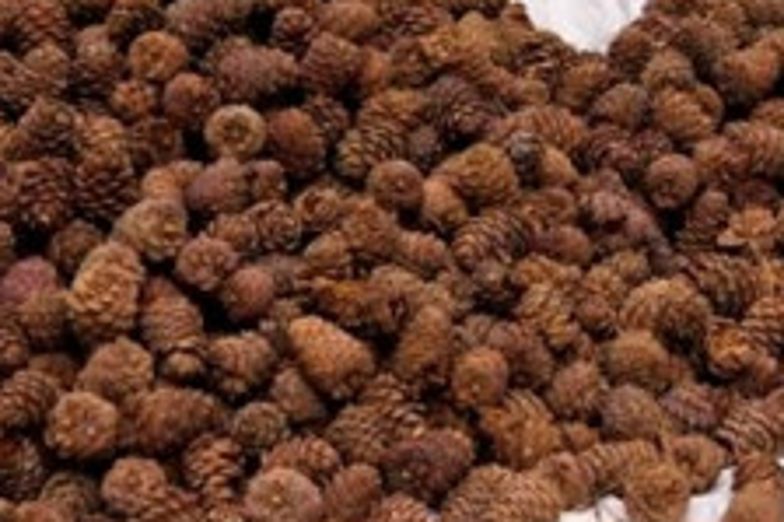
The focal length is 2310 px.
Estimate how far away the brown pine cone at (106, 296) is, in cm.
283.2
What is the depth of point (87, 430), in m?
2.721
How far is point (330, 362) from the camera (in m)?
2.836
